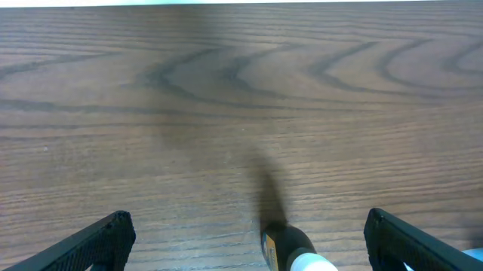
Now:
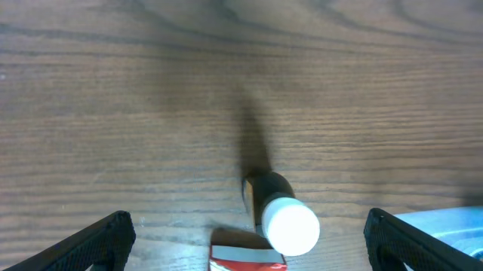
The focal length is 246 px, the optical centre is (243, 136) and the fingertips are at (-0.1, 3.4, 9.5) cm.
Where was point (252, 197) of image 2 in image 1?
[275, 253]
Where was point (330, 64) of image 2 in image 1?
[332, 121]
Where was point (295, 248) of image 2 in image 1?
out of view
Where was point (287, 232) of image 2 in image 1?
out of view
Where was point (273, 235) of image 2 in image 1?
out of view
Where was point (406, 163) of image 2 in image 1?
[411, 208]
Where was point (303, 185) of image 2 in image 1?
[317, 235]
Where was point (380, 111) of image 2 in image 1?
[380, 161]
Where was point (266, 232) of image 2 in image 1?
out of view
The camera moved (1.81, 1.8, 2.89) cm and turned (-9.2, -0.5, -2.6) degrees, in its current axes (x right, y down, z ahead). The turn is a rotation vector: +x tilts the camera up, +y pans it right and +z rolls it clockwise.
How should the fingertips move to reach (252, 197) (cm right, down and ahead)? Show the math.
Match in image 1: (275, 253)
Lens distortion: small
With the camera's turn undone = (275, 253) rotated by (9.2, 0.5, 2.6) degrees = (271, 209)
Parallax in x = 271 - 252 = 19 px
Pixels from centre = 271 - 243 = 28 px
Depth = (focal length · move right - pixels from centre · move ahead) / parallax = (246 · 1.81 - 28 · 2.89) / 19 = (445.26 - 80.92) / 19 = 364.34 / 19 = 19.2 cm
Right of the camera = (x - centre x) · depth / focal length = (252 - 243) · 19.2 / 246 = 0.7 cm
Down from the camera = (y - centre y) · depth / focal length = (197 - 136) · 19.2 / 246 = 4.8 cm
Offset = (right, down, depth) - fingertips = (0.7, 4.8, 19.2) - (-0.1, 3.4, 9.5) = (0.8, 1.4, 9.7) cm
Between the fingers? no
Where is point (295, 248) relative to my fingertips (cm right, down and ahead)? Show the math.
Match in image 1: out of view, so can't triangulate
Estimated depth ≈ 13.8 cm
Right of the camera = (x - centre x) · depth / focal length = (295 - 243) · 13.8 / 246 = 2.9 cm
Down from the camera = (y - centre y) · depth / focal length = (248 - 136) · 13.8 / 246 = 6.3 cm
Offset = (right, down, depth) - fingertips = (2.9, 6.3, 13.8) - (-0.1, 3.4, 9.5) = (3.0, 2.9, 4.3) cm
Between the fingers? no
